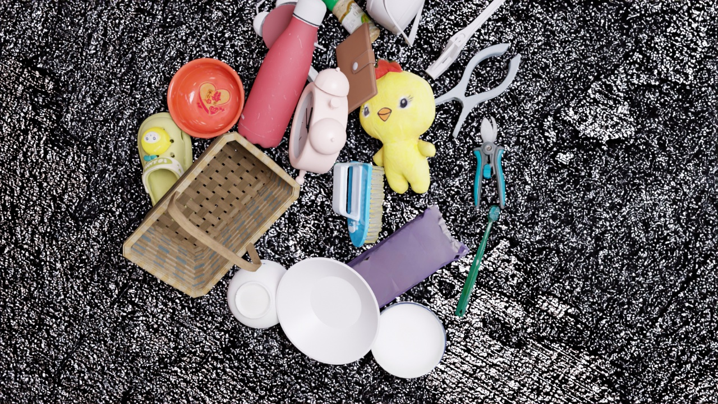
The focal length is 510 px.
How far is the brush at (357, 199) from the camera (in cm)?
81.5
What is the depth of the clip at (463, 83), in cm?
82.0
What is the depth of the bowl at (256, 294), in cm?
84.7
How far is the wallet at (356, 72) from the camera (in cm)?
80.3
